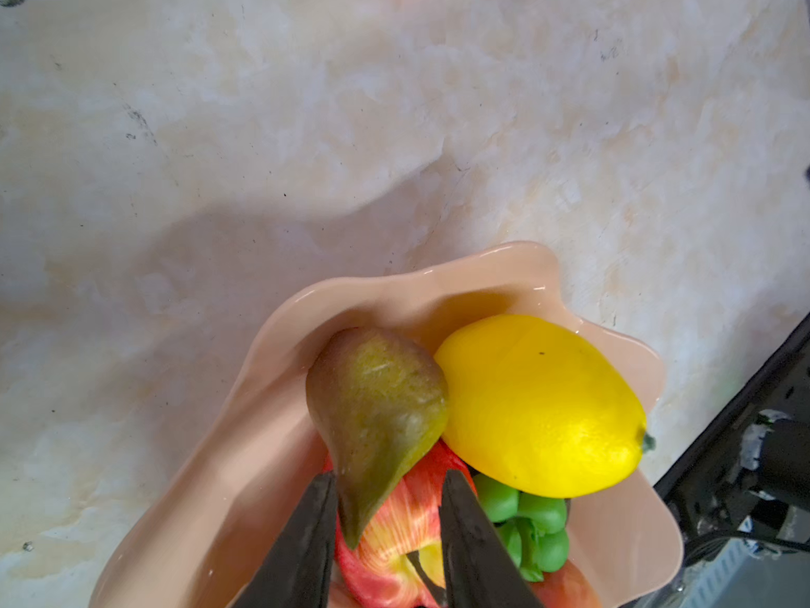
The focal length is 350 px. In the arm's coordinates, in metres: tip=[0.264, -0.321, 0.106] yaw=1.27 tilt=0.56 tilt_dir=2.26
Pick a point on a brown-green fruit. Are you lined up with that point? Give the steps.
Brown-green fruit: pixel (377, 404)
Where the gripper would land: (373, 481)
Offset right in the picture ≈ 0.004 m
Offset up in the picture ≈ 0.018 m
Picture right, in the arm's axes = (cos(yaw), sin(yaw)) = (cos(1.27), sin(1.27)) = (0.296, 0.955)
Picture up, in the arm's axes = (-sin(yaw), cos(yaw)) = (-0.955, 0.296)
Move = offset right × picture right + offset up × picture up = 0.004 × (0.296, 0.955) + 0.018 × (-0.955, 0.296) = (-0.016, 0.009) m
Goal = tip + move = (0.264, -0.321) + (-0.016, 0.009) = (0.248, -0.312) m
Distance to move = √((-0.016)² + 0.009²) = 0.018 m
Lined up (within 0.02 m)? 0.018 < 0.02, so yes
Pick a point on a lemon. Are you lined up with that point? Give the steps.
Lemon: pixel (548, 421)
Where the gripper would land: (373, 481)
Offset right in the picture ≈ 0.058 m
Offset up in the picture ≈ 0.011 m
Picture right, in the arm's axes = (cos(yaw), sin(yaw)) = (cos(1.27), sin(1.27)) = (0.296, 0.955)
Picture up, in the arm's axes = (-sin(yaw), cos(yaw)) = (-0.955, 0.296)
Move = offset right × picture right + offset up × picture up = 0.058 × (0.296, 0.955) + 0.011 × (-0.955, 0.296) = (0.007, 0.059) m
Goal = tip + move = (0.264, -0.321) + (0.007, 0.059) = (0.271, -0.262) m
Distance to move = √(0.007² + 0.059²) = 0.059 m
Lined up (within 0.02 m)? 0.059 ≥ 0.02, so no
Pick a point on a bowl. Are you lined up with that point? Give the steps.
Bowl: pixel (196, 546)
Where the gripper would land: (373, 481)
Offset right in the picture ≈ -0.053 m
Offset up in the picture ≈ -0.033 m
Picture right, in the arm's axes = (cos(yaw), sin(yaw)) = (cos(1.27), sin(1.27)) = (0.296, 0.955)
Picture up, in the arm's axes = (-sin(yaw), cos(yaw)) = (-0.955, 0.296)
Move = offset right × picture right + offset up × picture up = -0.053 × (0.296, 0.955) + (-0.033) × (-0.955, 0.296) = (0.016, -0.060) m
Goal = tip + move = (0.264, -0.321) + (0.016, -0.060) = (0.280, -0.381) m
Distance to move = √(0.016² + (-0.060)²) = 0.062 m
Lined up (within 0.02 m)? 0.062 ≥ 0.02, so no
